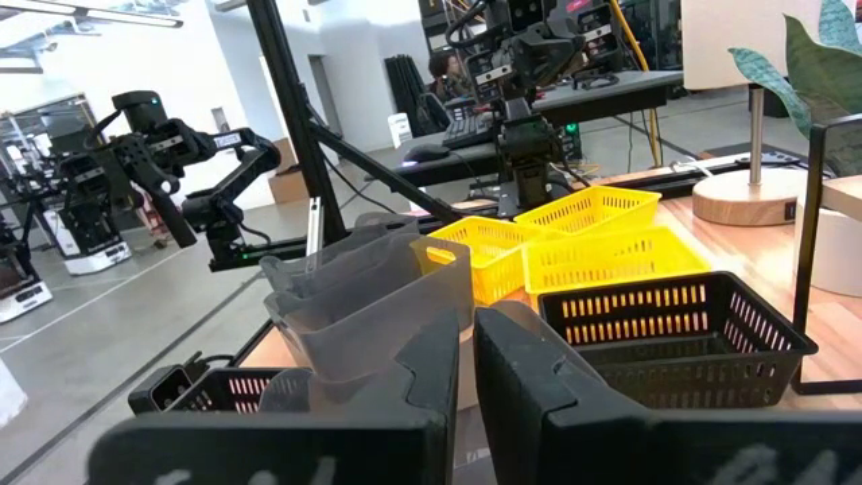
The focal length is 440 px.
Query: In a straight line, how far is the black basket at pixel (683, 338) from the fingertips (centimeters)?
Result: 32.8 centimeters
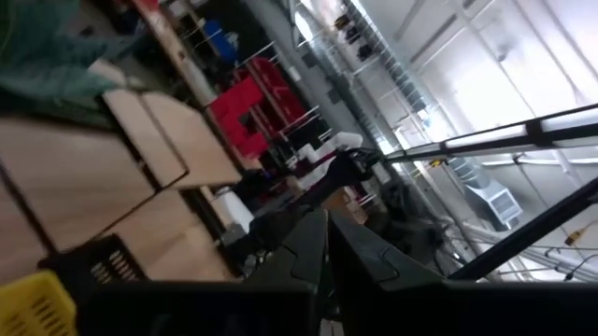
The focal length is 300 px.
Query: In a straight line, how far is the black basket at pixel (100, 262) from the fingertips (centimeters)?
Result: 38.4 centimeters
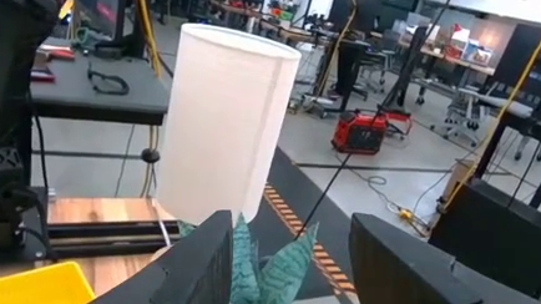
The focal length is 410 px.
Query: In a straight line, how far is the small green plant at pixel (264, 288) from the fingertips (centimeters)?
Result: 38.5 centimeters
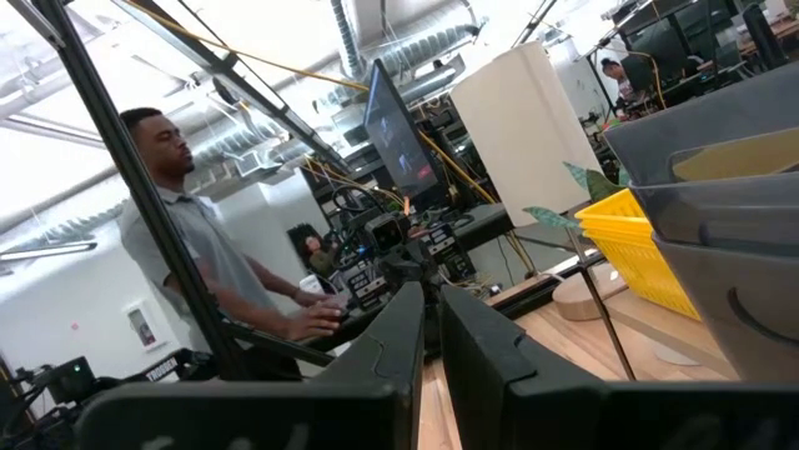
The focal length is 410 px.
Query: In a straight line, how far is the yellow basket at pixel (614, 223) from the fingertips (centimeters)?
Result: 18.5 centimeters
